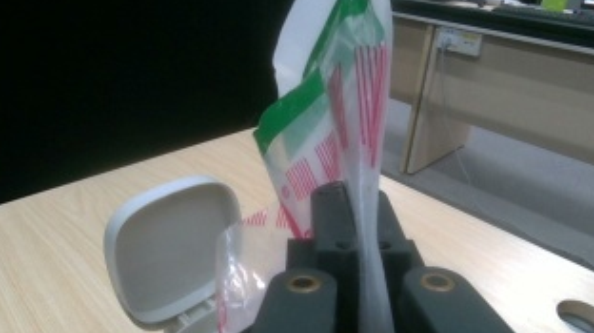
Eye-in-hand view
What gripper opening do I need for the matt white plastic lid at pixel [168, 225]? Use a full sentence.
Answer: The physical width of the matt white plastic lid at pixel [168, 225] comes out to 0.076 m.
